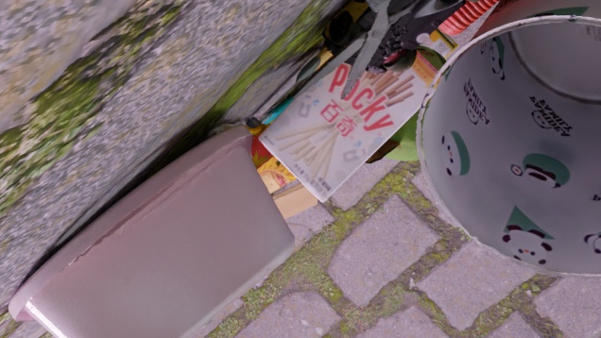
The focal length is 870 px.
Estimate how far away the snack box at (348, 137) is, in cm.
77.0
